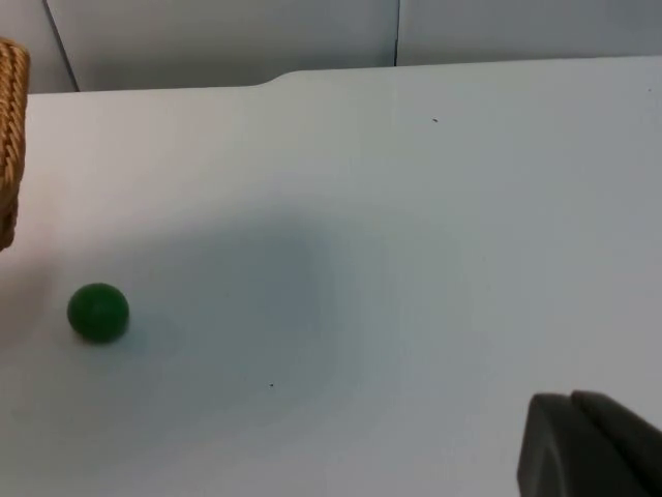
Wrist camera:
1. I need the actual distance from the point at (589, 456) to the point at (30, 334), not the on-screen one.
48.9 centimeters
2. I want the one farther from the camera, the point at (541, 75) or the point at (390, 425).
The point at (541, 75)
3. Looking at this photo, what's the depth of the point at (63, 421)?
44.5 centimeters
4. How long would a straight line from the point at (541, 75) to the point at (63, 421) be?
63.4 centimeters
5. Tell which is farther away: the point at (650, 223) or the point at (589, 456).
The point at (650, 223)
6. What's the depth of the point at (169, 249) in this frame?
56.4 centimeters
